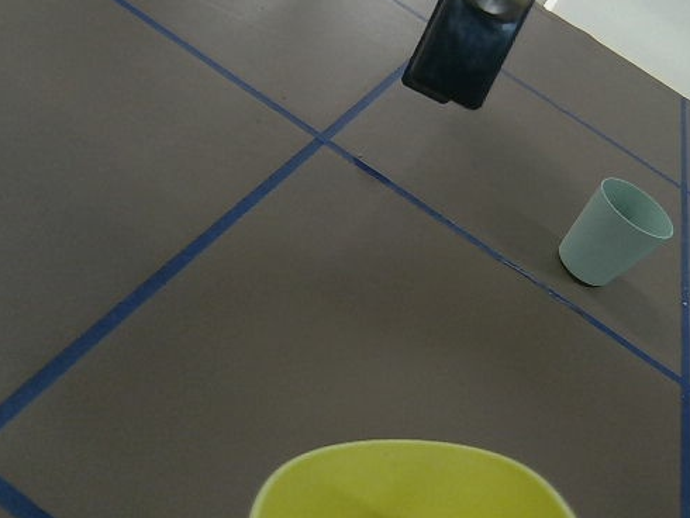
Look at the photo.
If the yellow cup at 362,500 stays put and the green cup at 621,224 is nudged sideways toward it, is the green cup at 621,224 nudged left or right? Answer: left
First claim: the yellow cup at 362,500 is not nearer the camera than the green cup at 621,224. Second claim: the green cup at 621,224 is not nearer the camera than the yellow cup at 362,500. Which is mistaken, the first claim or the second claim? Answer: the first claim
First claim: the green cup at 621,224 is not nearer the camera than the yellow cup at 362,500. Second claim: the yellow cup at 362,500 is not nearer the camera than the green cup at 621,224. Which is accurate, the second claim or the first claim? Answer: the first claim
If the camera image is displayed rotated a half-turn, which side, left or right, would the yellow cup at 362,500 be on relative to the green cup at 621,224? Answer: right
